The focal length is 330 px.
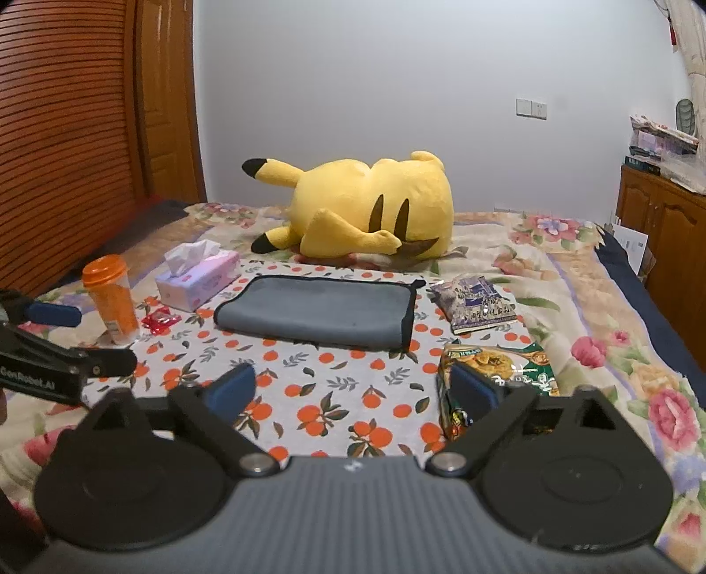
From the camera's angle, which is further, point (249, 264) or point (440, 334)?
point (249, 264)

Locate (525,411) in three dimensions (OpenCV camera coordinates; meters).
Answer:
(0.044, 0.032, 0.073)

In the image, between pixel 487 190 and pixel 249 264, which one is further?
pixel 487 190

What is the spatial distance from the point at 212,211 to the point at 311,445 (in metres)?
0.977

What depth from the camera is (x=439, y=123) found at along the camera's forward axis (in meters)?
1.495

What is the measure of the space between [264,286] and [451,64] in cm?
150.9

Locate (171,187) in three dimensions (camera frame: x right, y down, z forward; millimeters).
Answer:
(-1098, -616, 1671)

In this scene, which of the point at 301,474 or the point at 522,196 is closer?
the point at 301,474

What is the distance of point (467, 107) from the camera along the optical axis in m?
1.414

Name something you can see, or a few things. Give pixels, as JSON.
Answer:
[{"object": "wooden door", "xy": [66, 133]}]

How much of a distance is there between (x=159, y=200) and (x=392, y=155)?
1185 millimetres

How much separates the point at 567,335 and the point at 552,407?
0.498m

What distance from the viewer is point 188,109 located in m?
1.637

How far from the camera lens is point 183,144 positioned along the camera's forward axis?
66.26 inches

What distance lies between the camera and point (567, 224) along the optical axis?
86.5 centimetres

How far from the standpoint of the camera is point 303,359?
1.405 feet

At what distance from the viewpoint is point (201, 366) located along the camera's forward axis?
1.342 feet

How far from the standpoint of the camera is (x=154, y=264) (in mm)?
712
